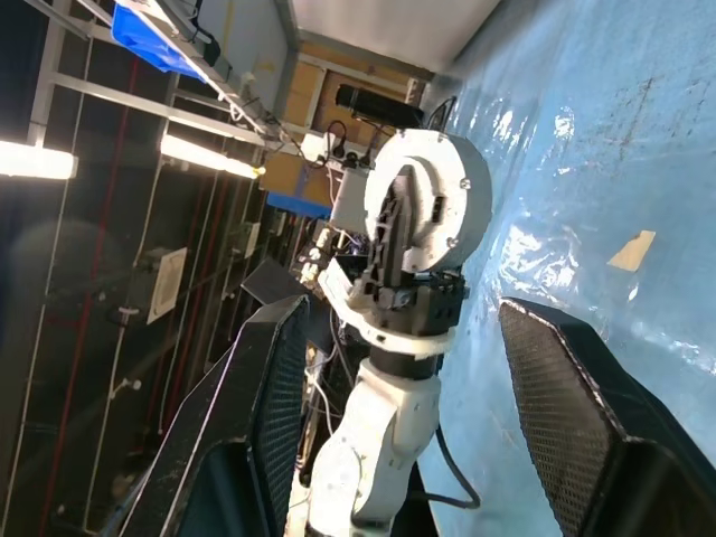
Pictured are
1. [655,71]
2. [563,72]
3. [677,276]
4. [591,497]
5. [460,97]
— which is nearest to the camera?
[591,497]

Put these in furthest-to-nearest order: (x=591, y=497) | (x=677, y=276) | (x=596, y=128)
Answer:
1. (x=596, y=128)
2. (x=677, y=276)
3. (x=591, y=497)

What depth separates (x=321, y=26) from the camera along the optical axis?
1.055m

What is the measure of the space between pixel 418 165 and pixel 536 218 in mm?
195

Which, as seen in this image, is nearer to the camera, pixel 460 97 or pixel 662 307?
pixel 662 307

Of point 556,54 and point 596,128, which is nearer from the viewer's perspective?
point 596,128

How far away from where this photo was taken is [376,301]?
0.273m

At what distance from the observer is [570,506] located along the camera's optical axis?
0.071m

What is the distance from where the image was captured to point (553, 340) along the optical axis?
0.078m

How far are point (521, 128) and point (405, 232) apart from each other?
12.62 inches

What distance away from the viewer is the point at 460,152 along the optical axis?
0.775 feet

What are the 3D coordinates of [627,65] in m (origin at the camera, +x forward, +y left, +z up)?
(0.323, -0.203, 0.152)

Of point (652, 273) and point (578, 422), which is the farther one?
point (652, 273)

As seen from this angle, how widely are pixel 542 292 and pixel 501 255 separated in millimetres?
104

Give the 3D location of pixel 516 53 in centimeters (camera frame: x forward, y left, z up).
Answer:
(60.0, -22.4, 29.8)

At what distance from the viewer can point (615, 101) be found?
1.060 ft

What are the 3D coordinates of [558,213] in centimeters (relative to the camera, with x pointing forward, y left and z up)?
(35.6, -16.7, 4.7)

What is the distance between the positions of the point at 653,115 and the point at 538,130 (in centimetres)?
17.3

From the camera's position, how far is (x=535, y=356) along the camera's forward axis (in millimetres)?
86

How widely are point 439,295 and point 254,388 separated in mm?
210

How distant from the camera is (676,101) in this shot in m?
0.260

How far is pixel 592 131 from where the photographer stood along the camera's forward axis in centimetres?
34.2

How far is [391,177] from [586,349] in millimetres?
204
